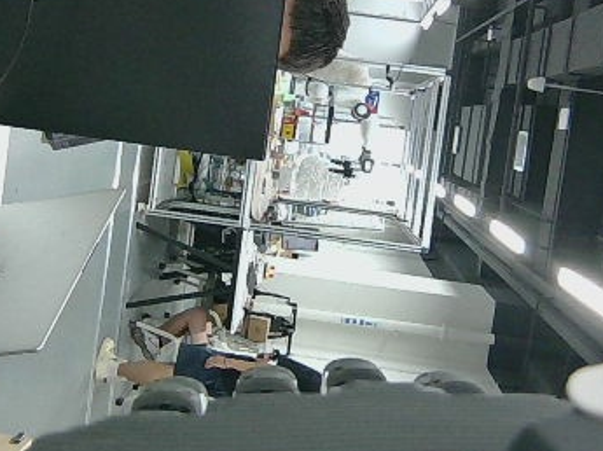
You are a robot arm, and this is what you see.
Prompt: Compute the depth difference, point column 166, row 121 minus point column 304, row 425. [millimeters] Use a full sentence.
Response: From the viewpoint, point column 166, row 121 is farther than point column 304, row 425 by approximately 677 millimeters.

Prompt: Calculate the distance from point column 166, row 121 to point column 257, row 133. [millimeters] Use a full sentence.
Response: Going straight from point column 166, row 121 to point column 257, row 133 covers 90 millimeters.

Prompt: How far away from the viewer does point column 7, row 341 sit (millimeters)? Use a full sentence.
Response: Point column 7, row 341 lies at roughly 815 millimeters from the camera.

